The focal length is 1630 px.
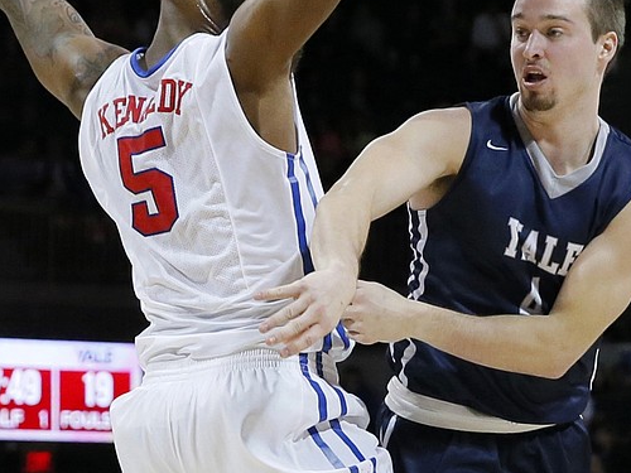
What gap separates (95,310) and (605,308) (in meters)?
13.4

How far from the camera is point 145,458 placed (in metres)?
3.96

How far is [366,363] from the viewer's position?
17.3 metres

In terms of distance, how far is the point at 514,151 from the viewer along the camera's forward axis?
4.30 meters

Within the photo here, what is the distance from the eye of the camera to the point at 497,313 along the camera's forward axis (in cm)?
424

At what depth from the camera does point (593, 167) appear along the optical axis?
14.1ft

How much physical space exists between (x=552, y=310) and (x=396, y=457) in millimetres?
607

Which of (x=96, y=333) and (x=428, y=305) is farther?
(x=96, y=333)

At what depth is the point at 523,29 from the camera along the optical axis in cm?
426

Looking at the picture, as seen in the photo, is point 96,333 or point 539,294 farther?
point 96,333

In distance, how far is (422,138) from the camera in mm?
4092

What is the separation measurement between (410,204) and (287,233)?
0.59 meters

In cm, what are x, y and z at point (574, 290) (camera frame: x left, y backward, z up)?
(-65, -413, -14)

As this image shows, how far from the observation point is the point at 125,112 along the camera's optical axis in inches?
162

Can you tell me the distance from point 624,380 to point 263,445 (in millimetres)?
12837

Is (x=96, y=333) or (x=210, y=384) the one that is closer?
(x=210, y=384)

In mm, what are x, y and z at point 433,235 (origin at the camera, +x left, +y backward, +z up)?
(-311, -4318, 3)

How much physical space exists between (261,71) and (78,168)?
14245mm

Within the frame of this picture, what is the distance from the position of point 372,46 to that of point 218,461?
16441mm

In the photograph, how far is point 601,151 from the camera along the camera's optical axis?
4.35m

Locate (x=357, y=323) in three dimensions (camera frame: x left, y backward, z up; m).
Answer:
(-0.10, -3.68, -0.20)
